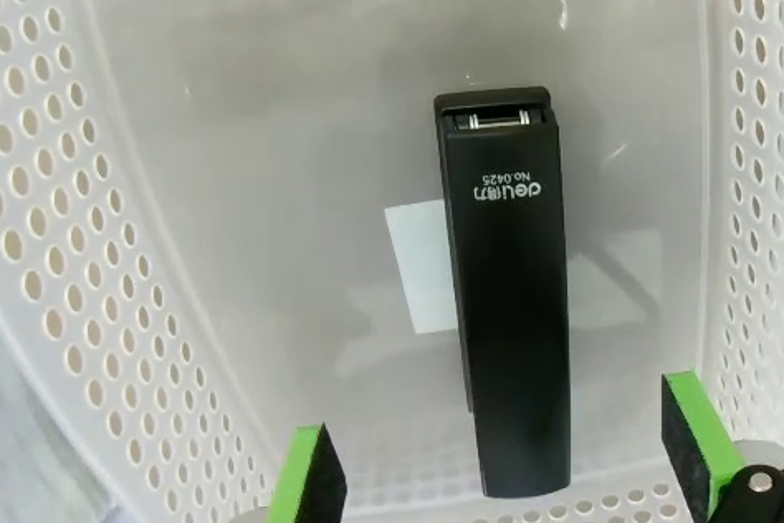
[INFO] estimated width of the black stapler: 1.1 inches
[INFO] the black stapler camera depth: 6.0 inches
